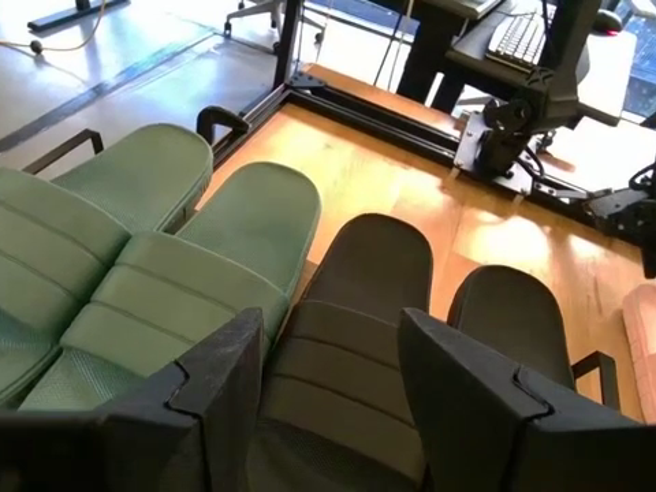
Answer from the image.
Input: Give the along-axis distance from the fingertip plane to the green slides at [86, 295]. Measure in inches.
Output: 3.7 inches
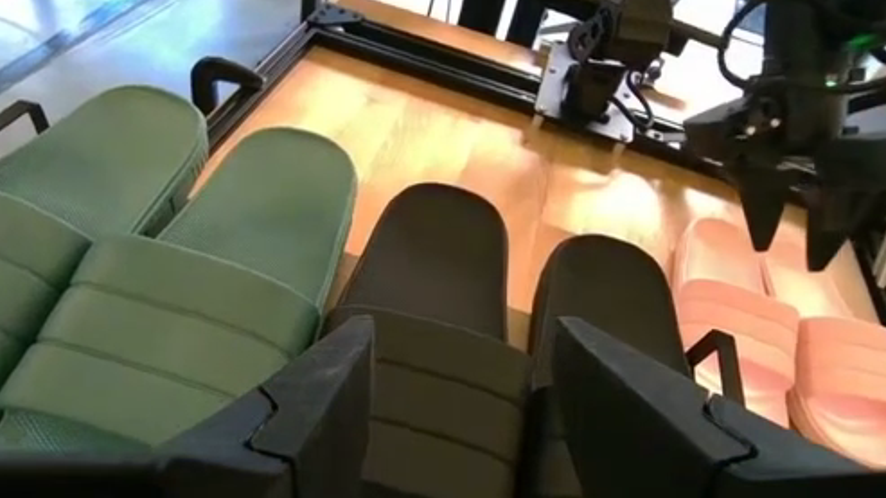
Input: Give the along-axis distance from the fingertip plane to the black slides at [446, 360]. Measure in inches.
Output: 3.6 inches
